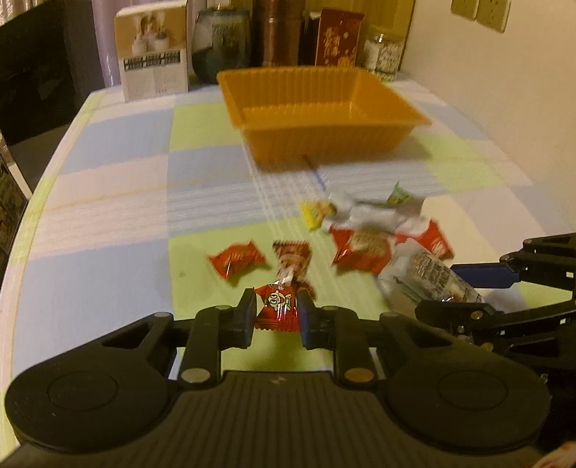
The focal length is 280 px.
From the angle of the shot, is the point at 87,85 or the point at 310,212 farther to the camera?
the point at 87,85

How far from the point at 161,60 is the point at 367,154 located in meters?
0.39

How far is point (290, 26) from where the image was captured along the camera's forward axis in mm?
448

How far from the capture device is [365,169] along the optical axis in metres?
0.35

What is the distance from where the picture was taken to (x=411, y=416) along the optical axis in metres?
0.04

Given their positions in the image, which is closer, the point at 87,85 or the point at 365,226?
the point at 365,226

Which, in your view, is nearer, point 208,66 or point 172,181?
point 172,181

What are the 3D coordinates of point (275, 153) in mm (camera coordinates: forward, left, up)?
(326, 15, 96)

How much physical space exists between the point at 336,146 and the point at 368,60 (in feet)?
1.37

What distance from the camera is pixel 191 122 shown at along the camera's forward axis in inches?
15.23

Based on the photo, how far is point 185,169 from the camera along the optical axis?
0.31m

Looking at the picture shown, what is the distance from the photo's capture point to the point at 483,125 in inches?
19.29

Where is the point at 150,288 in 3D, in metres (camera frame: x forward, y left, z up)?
(0.212, 0.115, -0.046)

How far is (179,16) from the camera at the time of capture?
13.43 inches

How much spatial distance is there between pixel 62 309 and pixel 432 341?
0.882ft

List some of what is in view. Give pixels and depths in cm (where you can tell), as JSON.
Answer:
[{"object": "dark jar", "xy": [220, 43], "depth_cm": 42.6}, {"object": "red box", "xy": [338, 39], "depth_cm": 49.6}, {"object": "small red candy packet", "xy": [280, 305], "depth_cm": 14.4}, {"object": "brown flask", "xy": [276, 32], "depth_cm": 44.9}, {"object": "white box", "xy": [154, 54], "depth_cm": 38.1}, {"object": "glass jar", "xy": [384, 54]}]

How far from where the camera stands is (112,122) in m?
0.38

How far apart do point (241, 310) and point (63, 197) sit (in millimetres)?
314
